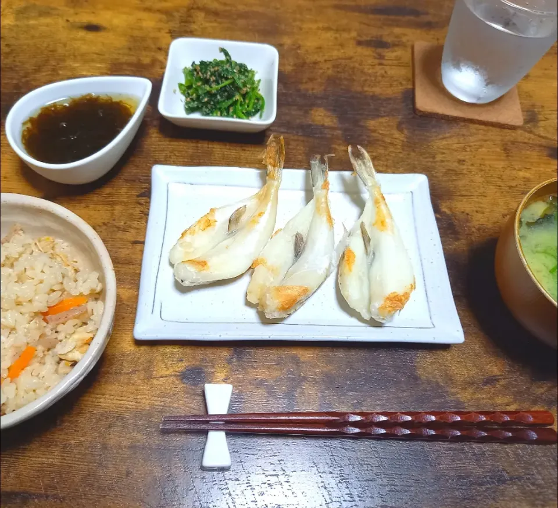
(1) Depth to the carrot piece in rice at (65, 305), please. [centimetres] Just the number.
Solution: 33.8
(2) Tell me the distance from the viewpoint to the spot at pixel (59, 364). [centimetres] Just the number.
Solution: 32.5
(3) Let me know the depth of the wooden chopstick at (386, 420). [centimetres] Just the number.
Solution: 34.1
(4) Determine whether the cork coaster at (449, 103) is positioned at a distance of less than 20 centimeters from the camera.
Solution: No.
(5) Distance from camera to the spot at pixel (209, 7) minus distance to the spot at pixel (183, 173): what is it in centimetres? Just the number.
Solution: 10.6
(6) Range to the spot at pixel (480, 29) in centimetres? Just the number.
Solution: 42.7
(7) How far into the scene is the white ceramic chopstick rest at (217, 436), counting from the camera in centimetres? Just the number.
Solution: 33.5
(8) dist the carrot piece in rice at (65, 305) to the wooden chopstick at (386, 420) in centimetres? Just the number.
Solution: 19.5
